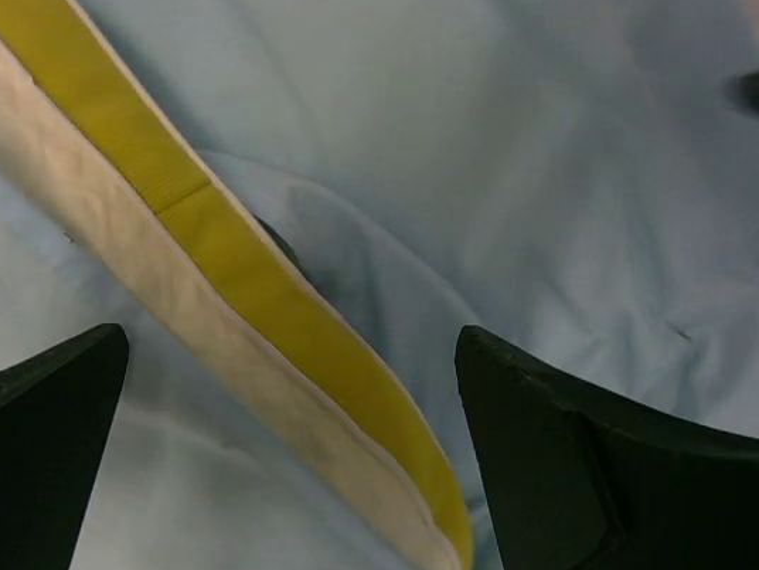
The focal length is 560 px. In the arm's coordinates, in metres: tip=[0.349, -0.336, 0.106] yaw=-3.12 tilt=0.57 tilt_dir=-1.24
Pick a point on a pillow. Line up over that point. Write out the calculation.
Pillow: pixel (138, 253)
Where the gripper would land: (292, 326)
Gap right in the image ≈ -0.041 m
Gap up in the image ≈ 0.022 m
Image right, in the arm's axes = (cos(yaw), sin(yaw)) = (cos(-3.12), sin(-3.12)) = (-1.000, -0.022)
Image up, in the arm's axes = (-sin(yaw), cos(yaw)) = (0.022, -1.000)
Move = gap right × image right + gap up × image up = -0.041 × (-1.000, -0.022) + 0.022 × (0.022, -1.000) = (0.041, -0.021) m
New position = tip + move = (0.349, -0.336) + (0.041, -0.021) = (0.390, -0.357) m
Distance to move = √(0.041² + (-0.021)²) = 0.046 m
Lined up before moving (within 0.02 m)? 0.046 ≥ 0.02, so no
